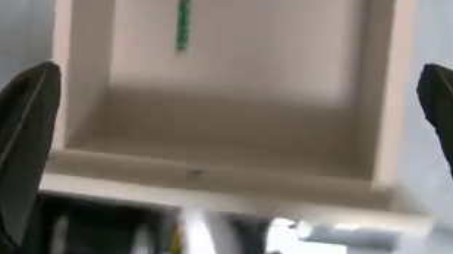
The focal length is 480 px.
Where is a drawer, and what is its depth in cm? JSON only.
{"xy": [244, 124], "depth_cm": 60.5}
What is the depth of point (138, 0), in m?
0.597
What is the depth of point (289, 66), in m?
0.589
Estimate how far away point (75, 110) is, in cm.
50.6
